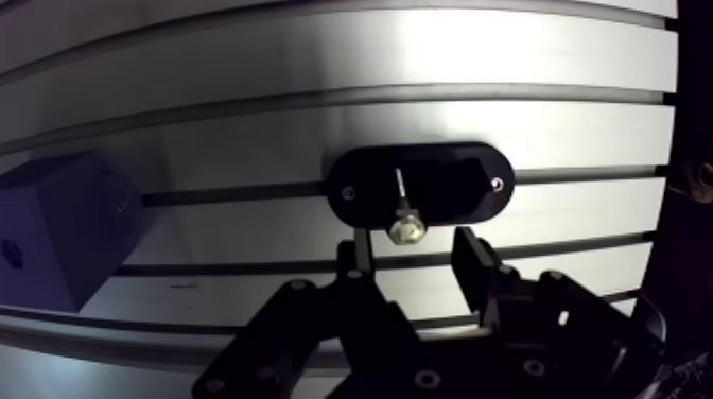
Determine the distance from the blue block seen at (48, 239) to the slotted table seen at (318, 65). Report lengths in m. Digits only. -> 0.167
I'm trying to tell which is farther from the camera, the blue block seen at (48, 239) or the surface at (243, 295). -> surface at (243, 295)
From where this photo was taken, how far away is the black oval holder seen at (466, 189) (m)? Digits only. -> 0.193
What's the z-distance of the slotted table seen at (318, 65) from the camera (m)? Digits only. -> 0.201
